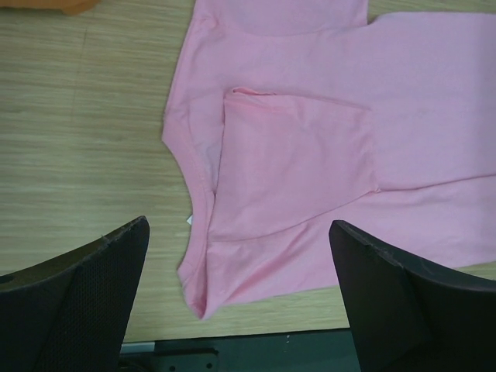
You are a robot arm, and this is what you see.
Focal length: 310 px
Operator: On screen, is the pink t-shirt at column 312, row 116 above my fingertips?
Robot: yes
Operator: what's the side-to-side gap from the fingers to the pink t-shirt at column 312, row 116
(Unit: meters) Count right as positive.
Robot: +0.081
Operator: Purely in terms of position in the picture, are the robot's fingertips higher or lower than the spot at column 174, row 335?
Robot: higher
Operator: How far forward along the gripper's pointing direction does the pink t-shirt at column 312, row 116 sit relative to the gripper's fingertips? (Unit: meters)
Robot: 0.213
